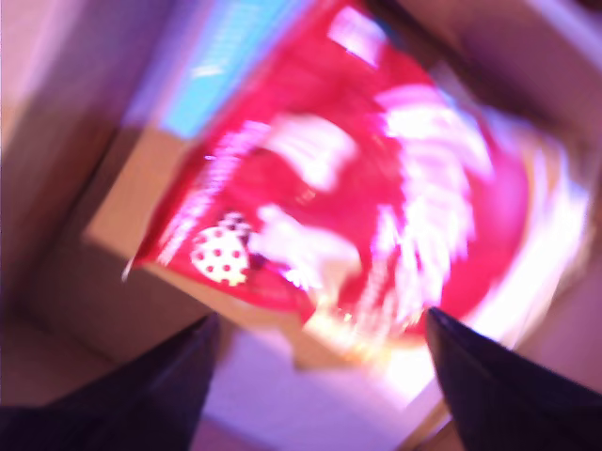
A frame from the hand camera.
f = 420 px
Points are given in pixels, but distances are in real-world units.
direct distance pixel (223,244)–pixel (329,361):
0.09 meters.
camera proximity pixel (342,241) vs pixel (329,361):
Pixel (342,241).
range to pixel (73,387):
0.17 meters.
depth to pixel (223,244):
0.14 meters.
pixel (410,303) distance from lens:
0.15 meters.
